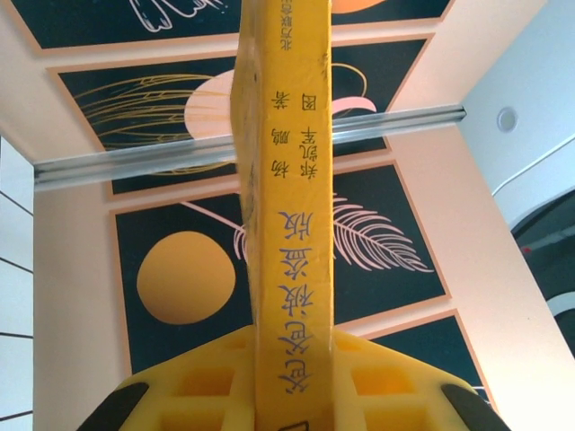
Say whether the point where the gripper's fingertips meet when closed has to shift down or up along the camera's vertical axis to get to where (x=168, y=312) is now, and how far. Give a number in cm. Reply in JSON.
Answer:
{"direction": "down", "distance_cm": 13.8}

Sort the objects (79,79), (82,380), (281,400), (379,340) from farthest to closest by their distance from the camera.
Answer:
1. (379,340)
2. (82,380)
3. (79,79)
4. (281,400)

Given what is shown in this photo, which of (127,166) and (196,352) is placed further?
(127,166)

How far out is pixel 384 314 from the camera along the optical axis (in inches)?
27.04

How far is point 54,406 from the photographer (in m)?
0.548

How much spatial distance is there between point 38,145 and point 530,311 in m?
1.000

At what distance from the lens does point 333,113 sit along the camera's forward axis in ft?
2.548

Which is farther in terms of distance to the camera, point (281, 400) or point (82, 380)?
point (82, 380)

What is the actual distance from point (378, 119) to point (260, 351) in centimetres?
83.6

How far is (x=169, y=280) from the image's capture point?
667 mm

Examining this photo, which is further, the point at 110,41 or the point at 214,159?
the point at 214,159

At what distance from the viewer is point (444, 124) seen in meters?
0.871

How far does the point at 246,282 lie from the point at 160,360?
202 millimetres

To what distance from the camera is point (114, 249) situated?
0.672 m

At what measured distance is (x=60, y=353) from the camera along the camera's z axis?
0.582m

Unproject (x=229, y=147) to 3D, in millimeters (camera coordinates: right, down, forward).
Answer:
(-120, -149, 760)

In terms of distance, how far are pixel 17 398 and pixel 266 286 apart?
0.576 meters

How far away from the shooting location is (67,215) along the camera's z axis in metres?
0.680

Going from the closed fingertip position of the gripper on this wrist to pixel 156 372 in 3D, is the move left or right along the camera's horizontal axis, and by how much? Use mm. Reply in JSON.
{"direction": "left", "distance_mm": 27}

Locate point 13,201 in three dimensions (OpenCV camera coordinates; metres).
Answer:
(-0.418, -0.024, 0.539)

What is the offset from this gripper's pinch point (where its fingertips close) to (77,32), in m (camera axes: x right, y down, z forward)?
(-0.273, -0.276, 0.365)

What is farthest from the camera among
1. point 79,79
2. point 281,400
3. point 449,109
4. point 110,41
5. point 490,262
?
point 449,109

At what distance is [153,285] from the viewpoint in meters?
0.659

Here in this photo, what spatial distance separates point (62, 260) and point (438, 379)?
28.74 inches

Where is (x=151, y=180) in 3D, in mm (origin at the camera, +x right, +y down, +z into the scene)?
(-278, -76, 734)

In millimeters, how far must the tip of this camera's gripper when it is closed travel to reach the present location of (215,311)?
596

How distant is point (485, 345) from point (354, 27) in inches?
24.86
